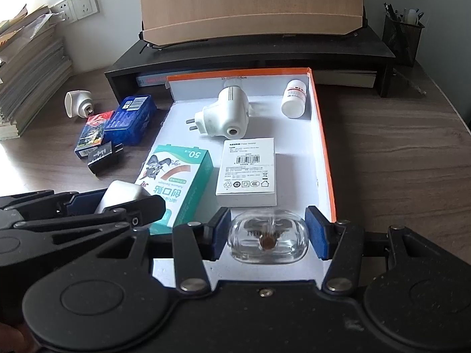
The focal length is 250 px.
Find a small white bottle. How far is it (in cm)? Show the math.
Position in the image: (293, 102)
Edges: (282, 97), (305, 100)
Apparent span = sqrt((305 - 282)**2 + (100 - 97)**2) = 23 px
Actual span ~ 3.2 cm
Depth = focal length * actual span / apparent span = 250 * 3.2 / 23 = 34.8 cm
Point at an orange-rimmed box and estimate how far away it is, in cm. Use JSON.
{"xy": [302, 168], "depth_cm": 28.7}
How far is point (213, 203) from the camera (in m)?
0.258
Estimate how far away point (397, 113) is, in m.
0.348
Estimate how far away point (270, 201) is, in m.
0.244
